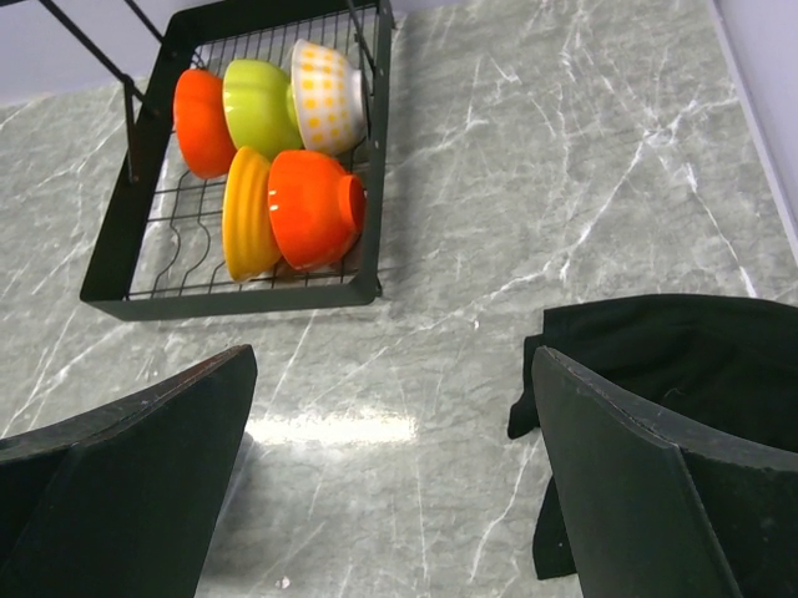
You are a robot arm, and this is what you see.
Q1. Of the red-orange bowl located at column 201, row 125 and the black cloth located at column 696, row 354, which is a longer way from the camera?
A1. The red-orange bowl is deeper.

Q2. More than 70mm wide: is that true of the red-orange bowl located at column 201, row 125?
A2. no

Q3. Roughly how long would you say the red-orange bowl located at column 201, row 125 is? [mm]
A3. Maybe 108mm.

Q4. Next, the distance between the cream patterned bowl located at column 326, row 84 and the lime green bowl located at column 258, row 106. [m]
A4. Around 0.074m.

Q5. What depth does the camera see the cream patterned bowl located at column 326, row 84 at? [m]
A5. Roughly 0.444m from the viewpoint.

